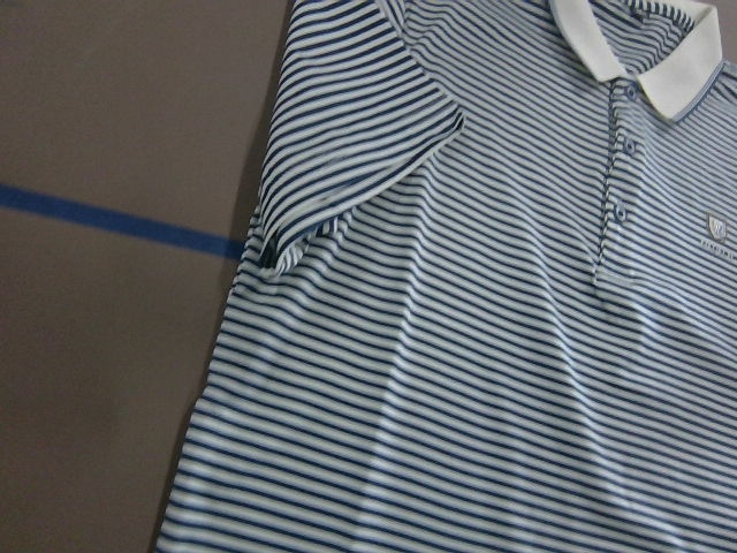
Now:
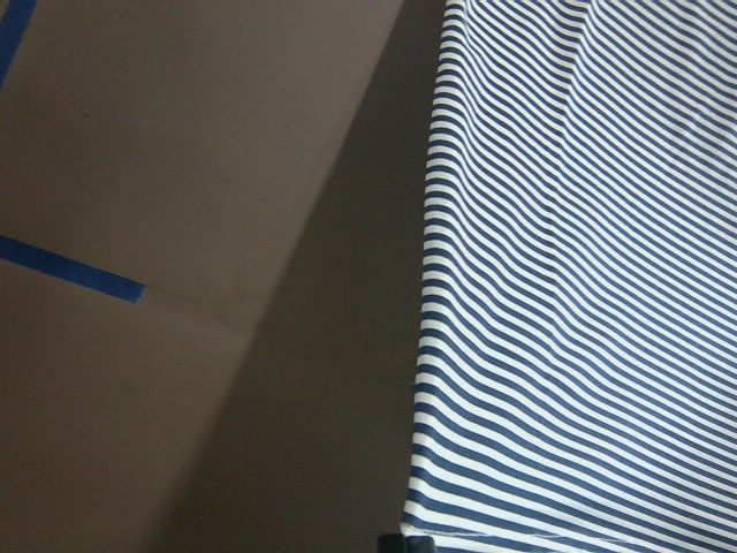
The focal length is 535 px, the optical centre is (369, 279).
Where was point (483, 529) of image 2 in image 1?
out of view
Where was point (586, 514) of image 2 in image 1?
out of view
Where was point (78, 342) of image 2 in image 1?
out of view
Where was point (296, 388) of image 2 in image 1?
out of view
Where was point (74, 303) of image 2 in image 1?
out of view
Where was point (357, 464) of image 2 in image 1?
out of view
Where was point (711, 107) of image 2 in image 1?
out of view
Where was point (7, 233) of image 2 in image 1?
out of view
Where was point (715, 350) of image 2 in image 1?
out of view
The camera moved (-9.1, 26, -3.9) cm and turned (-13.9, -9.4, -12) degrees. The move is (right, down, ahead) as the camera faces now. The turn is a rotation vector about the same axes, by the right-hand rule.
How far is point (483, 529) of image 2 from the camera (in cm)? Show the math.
Match in image 1: out of view, so can't triangulate
Estimated depth ≈ 19.8 cm
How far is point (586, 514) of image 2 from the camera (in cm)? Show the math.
Match in image 1: out of view, so can't triangulate
Estimated depth ≈ 23.1 cm
